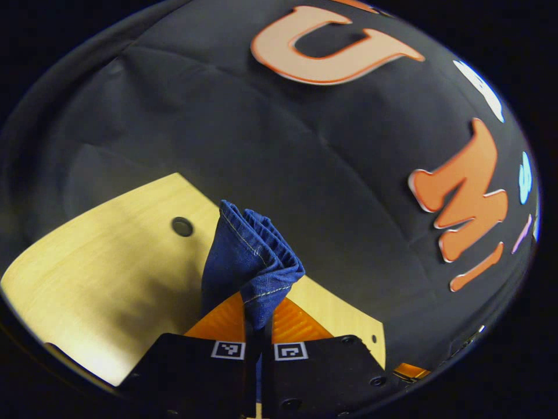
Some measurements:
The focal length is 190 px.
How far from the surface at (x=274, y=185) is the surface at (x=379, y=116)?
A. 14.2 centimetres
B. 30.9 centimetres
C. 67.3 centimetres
B.

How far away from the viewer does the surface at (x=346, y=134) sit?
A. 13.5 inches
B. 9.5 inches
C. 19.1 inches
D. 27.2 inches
A.

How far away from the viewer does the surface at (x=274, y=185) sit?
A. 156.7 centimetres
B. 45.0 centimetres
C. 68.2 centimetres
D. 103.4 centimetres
B.

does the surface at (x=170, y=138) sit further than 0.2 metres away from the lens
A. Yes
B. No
A.

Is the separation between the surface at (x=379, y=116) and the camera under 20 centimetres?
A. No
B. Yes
A.

